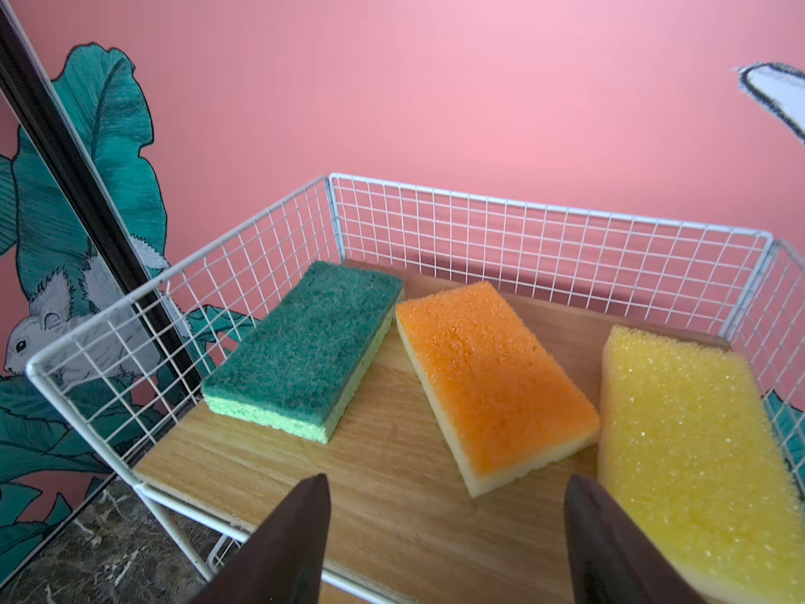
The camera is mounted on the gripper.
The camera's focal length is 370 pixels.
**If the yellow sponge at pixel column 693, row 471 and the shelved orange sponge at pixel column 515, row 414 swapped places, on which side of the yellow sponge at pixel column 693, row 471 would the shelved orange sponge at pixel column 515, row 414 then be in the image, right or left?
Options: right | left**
right

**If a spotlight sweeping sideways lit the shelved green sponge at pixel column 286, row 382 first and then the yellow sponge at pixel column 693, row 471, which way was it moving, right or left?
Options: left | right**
right

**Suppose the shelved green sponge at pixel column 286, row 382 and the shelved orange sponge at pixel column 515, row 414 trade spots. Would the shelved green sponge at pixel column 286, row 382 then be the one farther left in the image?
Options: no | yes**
no

